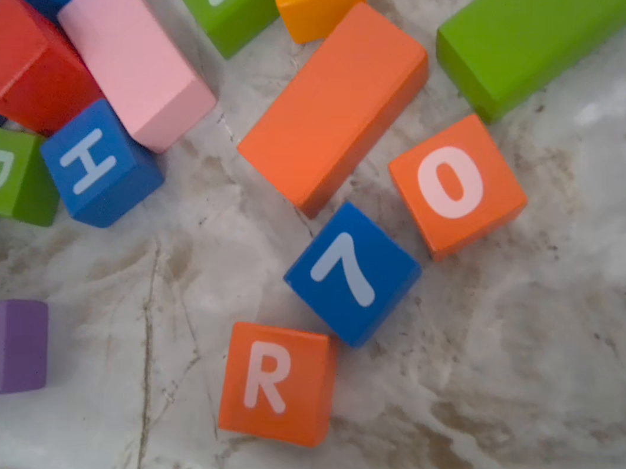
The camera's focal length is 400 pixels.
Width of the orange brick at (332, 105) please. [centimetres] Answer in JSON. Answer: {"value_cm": 3.2}
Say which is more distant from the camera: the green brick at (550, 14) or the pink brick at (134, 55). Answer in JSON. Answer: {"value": "pink brick"}
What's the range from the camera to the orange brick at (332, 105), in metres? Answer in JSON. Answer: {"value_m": 0.121}
